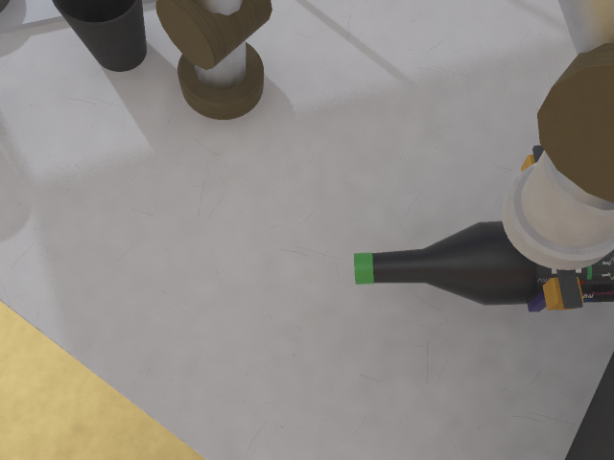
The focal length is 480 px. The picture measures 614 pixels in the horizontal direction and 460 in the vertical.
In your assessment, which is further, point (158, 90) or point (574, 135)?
point (158, 90)

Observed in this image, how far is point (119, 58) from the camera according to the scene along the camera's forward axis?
21.85 inches

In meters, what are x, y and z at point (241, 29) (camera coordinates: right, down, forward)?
(-0.063, -0.193, 0.460)

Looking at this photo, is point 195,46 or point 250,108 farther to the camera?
point 250,108

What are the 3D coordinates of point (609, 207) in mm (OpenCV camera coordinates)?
(161, -12, 256)

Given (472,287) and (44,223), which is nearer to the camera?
(472,287)

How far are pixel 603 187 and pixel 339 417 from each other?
36.4 centimetres

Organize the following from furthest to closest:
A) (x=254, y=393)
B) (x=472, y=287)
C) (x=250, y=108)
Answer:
(x=250, y=108)
(x=254, y=393)
(x=472, y=287)

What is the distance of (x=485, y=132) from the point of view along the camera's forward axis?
615 millimetres

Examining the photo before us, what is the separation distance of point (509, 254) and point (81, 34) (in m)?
0.48

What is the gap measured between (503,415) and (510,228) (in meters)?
0.28

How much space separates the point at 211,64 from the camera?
1.535 feet

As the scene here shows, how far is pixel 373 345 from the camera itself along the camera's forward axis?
52.0 cm

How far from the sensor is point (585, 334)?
1.804 ft

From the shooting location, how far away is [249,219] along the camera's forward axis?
546 mm

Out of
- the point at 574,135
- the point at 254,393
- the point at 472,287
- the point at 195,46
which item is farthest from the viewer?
the point at 254,393

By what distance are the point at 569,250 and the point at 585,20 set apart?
167 millimetres

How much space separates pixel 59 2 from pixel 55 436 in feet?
3.03

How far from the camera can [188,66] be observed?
0.56 m

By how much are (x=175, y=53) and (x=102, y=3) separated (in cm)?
9.5

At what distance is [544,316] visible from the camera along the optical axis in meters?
0.55

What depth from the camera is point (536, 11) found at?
26.89 inches

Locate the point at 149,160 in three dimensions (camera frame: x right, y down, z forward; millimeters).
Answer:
(-182, -80, 554)
